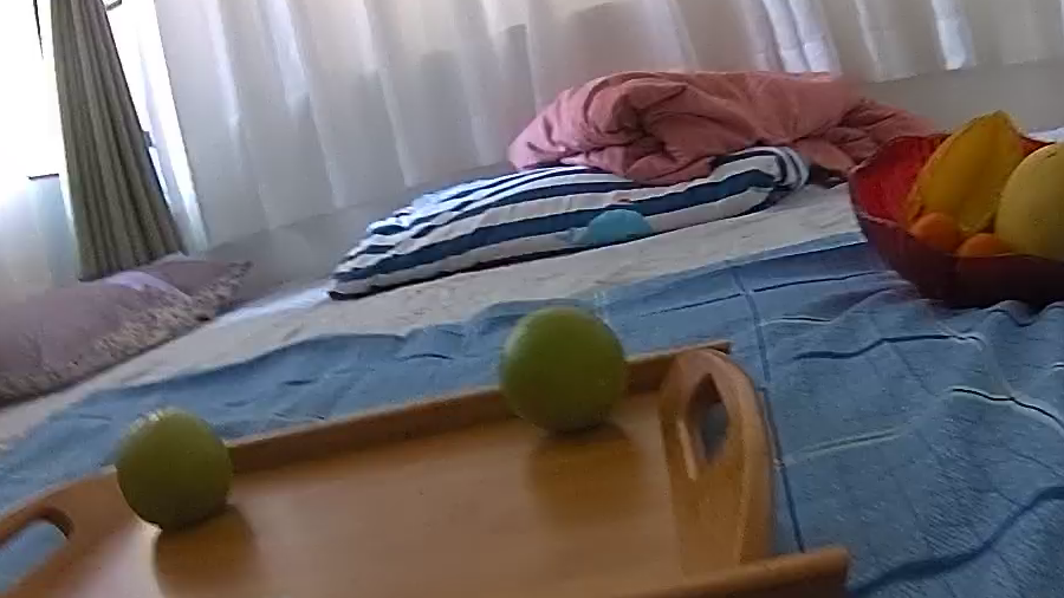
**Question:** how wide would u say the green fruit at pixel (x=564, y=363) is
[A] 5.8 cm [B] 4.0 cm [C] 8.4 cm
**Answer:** [A]

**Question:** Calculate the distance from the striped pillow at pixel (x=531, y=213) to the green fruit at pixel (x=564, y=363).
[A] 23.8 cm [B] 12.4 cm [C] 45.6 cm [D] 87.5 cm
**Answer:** [D]

